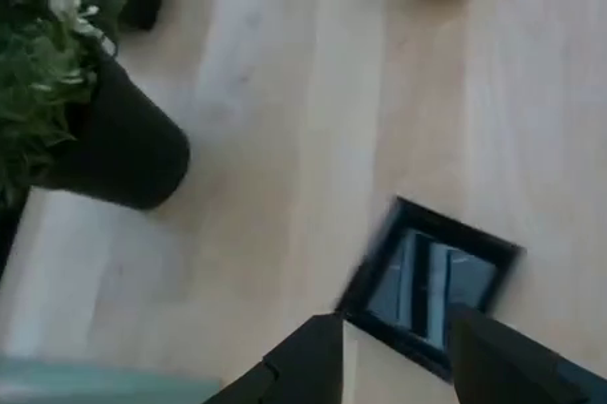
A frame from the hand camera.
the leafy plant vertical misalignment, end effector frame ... up: 68 millimetres
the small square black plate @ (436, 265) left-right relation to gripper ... right
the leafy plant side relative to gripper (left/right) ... left
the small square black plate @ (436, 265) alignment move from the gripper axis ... right: 29 millimetres; down: 21 millimetres
